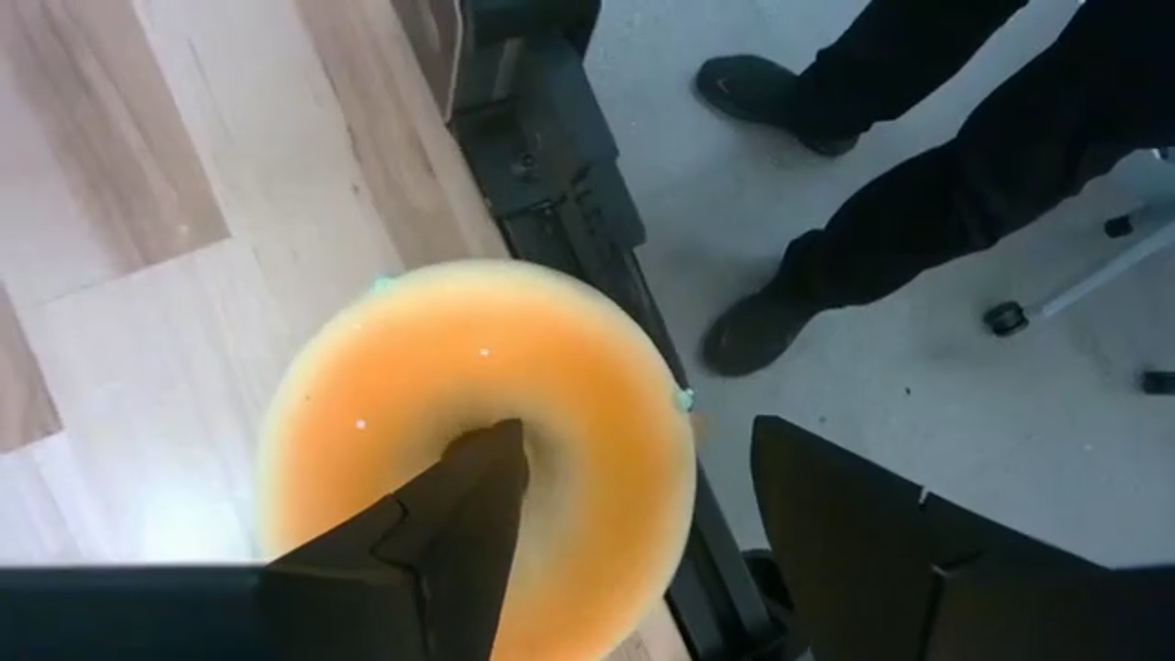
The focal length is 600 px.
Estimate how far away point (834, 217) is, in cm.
90.0
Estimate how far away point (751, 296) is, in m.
1.000
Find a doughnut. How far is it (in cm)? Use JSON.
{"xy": [483, 342], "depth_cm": 10.7}
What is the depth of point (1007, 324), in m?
1.089
